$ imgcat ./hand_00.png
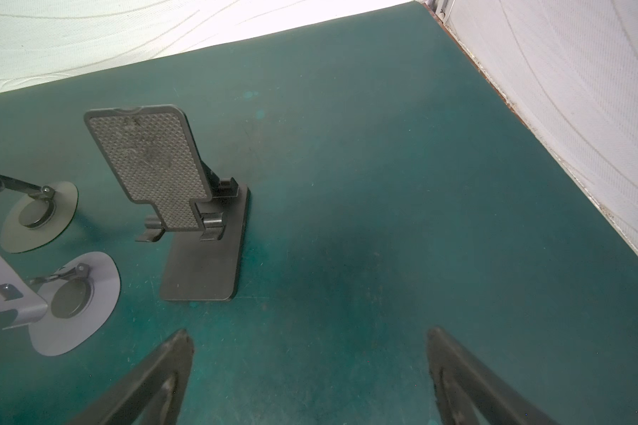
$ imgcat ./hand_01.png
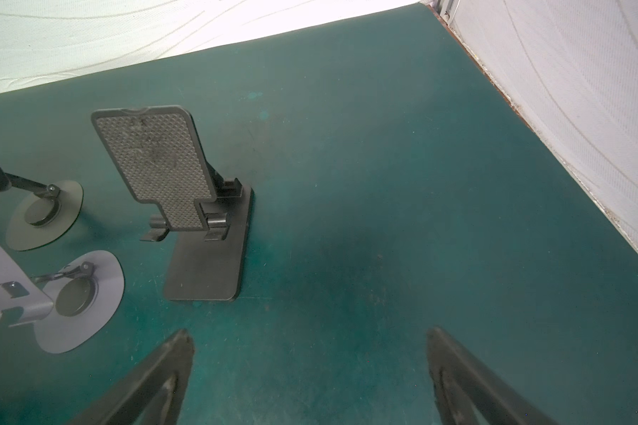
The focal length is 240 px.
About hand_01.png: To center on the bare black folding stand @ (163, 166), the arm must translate left.
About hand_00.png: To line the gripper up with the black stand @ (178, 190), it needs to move 9.6 centimetres to the left.
